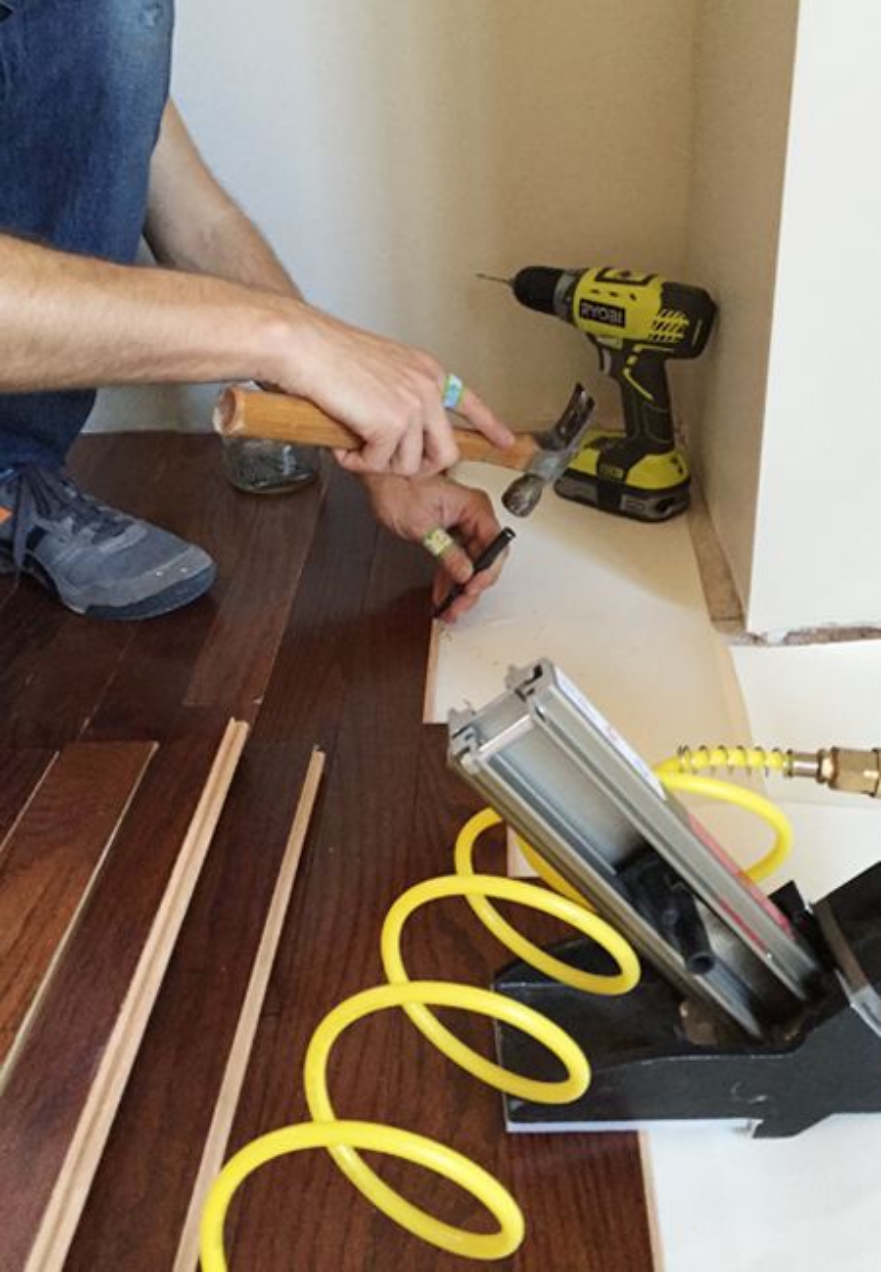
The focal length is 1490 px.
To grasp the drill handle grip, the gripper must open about 4 centimeters.
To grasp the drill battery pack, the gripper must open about 8 centimeters.
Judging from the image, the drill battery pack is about 12 centimeters long.
